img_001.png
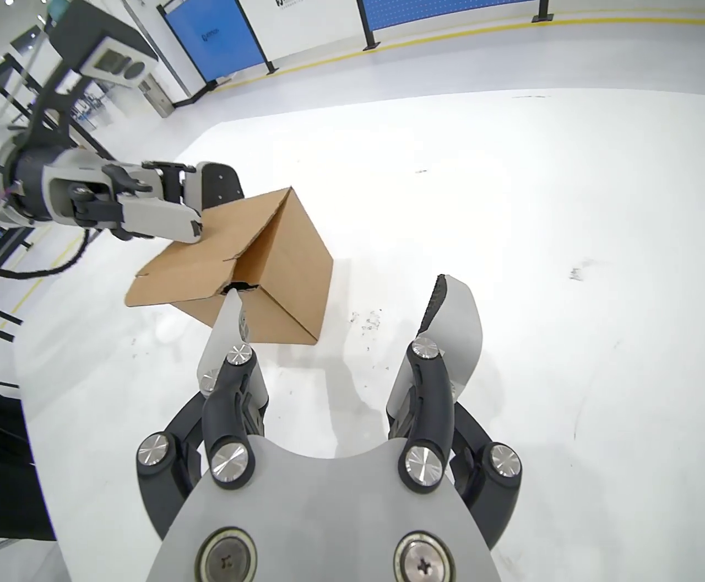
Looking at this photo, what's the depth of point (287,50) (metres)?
2.769m

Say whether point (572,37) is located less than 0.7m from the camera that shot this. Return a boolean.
false

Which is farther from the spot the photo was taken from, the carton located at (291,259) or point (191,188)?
point (191,188)

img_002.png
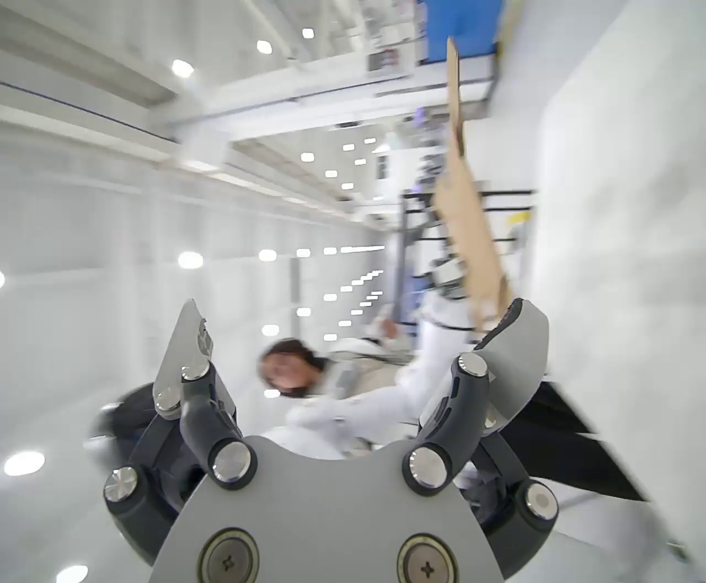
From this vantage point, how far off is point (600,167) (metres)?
0.382m

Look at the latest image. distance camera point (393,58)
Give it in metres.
3.461m

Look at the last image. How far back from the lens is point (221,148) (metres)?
4.207m

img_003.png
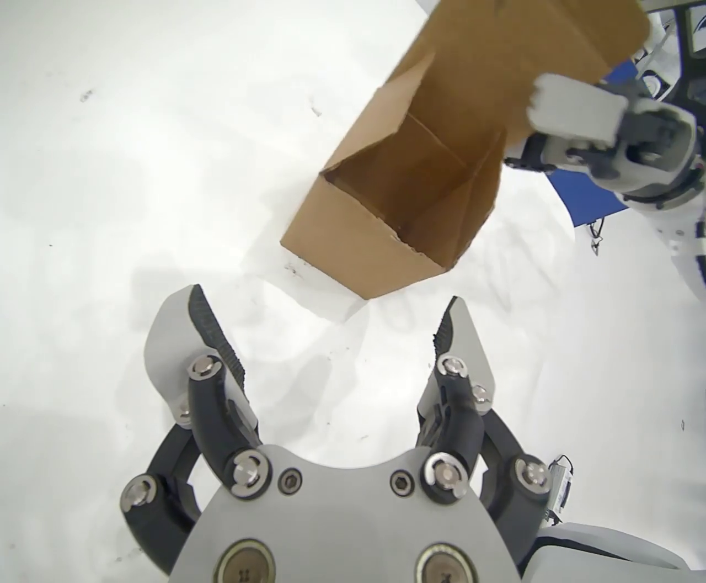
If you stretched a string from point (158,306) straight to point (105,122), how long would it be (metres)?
0.120m

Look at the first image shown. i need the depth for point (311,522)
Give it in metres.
0.050m

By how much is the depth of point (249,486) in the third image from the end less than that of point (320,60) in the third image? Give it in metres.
0.181m

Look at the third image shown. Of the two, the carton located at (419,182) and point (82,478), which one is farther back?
the carton located at (419,182)

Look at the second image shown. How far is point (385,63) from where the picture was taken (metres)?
3.493m

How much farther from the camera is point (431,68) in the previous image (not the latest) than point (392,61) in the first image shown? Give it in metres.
1.373m

